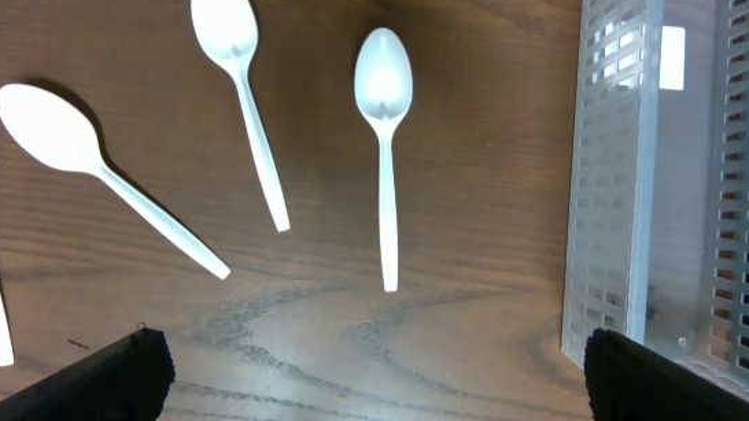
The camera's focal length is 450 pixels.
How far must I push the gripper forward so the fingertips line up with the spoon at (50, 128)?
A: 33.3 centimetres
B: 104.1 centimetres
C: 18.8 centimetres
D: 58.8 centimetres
C
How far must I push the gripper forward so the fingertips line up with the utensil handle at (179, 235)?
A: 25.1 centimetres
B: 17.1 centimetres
B
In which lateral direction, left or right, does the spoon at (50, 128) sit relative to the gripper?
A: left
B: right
A
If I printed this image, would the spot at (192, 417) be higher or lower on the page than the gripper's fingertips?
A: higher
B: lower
B
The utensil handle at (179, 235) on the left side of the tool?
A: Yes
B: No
A
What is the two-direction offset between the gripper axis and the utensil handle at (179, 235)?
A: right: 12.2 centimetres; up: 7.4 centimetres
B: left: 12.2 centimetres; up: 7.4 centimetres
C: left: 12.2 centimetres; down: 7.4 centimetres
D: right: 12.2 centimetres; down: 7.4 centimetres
C
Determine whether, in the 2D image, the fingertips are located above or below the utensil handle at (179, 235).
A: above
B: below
B
